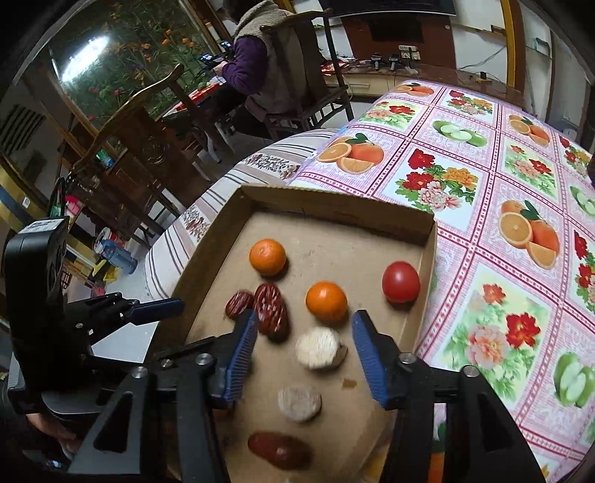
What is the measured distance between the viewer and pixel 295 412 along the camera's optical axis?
5.32 inches

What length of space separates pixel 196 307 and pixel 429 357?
22.7 centimetres

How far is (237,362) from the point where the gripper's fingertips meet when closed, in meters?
0.057

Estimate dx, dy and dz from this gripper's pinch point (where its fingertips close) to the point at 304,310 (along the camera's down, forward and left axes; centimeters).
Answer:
(1.0, 6.4, 0.1)

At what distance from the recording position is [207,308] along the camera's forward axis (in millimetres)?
222

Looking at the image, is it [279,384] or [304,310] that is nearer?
[279,384]

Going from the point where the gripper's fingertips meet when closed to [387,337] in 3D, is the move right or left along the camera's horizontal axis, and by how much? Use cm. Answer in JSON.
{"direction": "right", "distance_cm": 3.6}

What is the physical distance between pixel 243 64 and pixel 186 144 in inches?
61.63

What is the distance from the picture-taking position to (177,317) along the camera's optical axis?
20.5cm

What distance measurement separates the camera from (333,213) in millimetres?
218

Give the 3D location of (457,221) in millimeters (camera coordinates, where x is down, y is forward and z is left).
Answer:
(-34, 189, -153)

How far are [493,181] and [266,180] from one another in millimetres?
536

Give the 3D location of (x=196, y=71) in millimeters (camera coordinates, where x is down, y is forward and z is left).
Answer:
(-2260, 1903, 1308)

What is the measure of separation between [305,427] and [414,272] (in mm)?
149

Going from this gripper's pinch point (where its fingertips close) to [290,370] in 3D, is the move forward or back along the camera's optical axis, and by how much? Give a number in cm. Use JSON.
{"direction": "forward", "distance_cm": 4.1}

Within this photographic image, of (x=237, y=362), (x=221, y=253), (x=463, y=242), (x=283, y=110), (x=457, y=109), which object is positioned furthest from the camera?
(x=283, y=110)

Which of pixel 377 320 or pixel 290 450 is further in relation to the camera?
pixel 377 320

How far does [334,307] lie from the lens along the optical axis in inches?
6.27

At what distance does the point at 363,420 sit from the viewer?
0.136m

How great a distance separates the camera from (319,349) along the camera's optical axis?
0.151 meters

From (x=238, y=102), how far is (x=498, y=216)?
1587 millimetres

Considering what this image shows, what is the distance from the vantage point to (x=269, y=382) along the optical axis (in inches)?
6.65

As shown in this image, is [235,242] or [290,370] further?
[235,242]

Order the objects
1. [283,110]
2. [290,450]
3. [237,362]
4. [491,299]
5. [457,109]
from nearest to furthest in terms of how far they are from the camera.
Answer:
[237,362], [290,450], [491,299], [457,109], [283,110]

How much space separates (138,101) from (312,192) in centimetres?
67.5

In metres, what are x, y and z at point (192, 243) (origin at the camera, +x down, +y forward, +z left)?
(-0.031, 0.545, 0.288)

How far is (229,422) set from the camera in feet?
0.516
